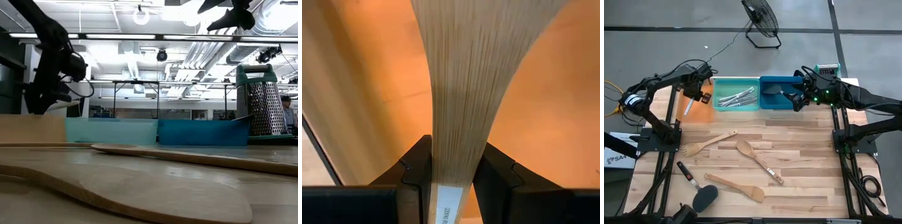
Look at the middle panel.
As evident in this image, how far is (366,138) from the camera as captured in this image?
0.163m

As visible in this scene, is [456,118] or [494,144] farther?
[494,144]

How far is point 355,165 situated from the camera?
0.475 ft

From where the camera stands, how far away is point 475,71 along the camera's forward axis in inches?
2.43

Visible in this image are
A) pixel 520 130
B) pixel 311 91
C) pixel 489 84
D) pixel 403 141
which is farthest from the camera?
pixel 403 141

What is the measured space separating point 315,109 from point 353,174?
0.177 ft

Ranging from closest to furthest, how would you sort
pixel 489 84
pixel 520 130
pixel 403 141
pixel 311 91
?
1. pixel 489 84
2. pixel 311 91
3. pixel 520 130
4. pixel 403 141

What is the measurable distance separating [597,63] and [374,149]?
0.571ft

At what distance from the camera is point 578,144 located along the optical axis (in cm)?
15.6

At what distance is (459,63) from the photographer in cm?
6.1

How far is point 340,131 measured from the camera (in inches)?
5.46

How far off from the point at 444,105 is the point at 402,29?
0.106 meters

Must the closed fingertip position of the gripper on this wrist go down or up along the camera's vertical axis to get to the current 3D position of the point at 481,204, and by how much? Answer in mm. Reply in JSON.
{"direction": "down", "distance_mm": 20}

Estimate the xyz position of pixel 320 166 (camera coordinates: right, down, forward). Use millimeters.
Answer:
(-154, 64, 223)

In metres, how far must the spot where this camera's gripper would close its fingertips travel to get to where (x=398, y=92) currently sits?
0.082

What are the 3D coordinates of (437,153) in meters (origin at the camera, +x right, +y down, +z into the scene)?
(-0.006, 0.016, 0.078)

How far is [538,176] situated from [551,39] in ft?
0.335

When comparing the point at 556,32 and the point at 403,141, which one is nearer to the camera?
the point at 556,32

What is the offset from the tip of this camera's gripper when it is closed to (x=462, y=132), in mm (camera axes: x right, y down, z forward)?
(4, -13, -37)

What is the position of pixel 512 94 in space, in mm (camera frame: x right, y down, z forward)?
(45, -13, 153)

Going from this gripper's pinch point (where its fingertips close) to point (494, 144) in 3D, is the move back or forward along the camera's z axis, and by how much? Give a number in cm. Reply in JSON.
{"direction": "forward", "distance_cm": 6.0}

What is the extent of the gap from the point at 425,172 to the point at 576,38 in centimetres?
12.6

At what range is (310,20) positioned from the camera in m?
0.128

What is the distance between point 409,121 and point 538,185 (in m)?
0.132

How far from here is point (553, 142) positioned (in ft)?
0.523

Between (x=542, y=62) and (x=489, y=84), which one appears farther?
(x=542, y=62)

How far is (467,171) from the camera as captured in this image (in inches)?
3.32
